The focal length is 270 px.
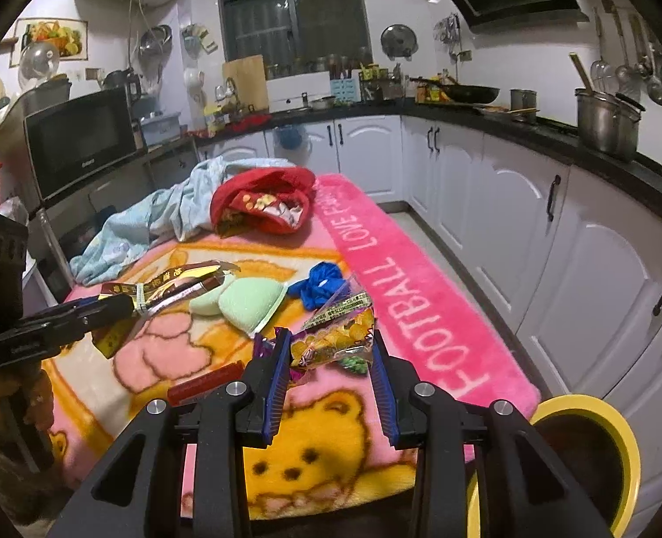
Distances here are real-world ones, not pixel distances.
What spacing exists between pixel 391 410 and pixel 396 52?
2.365 meters

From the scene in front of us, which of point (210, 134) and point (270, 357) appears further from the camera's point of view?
point (210, 134)

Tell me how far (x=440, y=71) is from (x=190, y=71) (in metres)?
1.890

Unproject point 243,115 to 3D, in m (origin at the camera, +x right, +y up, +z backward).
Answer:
(-0.647, 1.135, -1.686)

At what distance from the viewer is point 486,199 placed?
83.7cm

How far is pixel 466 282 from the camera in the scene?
114.6 centimetres

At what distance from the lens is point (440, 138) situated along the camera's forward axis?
1059 millimetres

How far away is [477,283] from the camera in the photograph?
99.6 centimetres

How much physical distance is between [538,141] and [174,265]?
91.4 centimetres

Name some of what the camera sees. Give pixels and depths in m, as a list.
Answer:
- crinkly snack wrapper [332,339]: 0.109 m

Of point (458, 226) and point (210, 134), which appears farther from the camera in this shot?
point (210, 134)

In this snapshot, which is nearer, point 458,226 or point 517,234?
point 517,234

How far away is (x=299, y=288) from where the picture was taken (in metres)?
0.348

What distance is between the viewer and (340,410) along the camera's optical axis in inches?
8.81

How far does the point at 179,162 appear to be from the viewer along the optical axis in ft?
4.475

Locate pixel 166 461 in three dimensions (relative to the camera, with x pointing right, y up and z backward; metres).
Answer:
(-0.042, -0.049, -0.046)

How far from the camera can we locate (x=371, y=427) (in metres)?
0.205

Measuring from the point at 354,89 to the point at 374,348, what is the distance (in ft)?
7.139
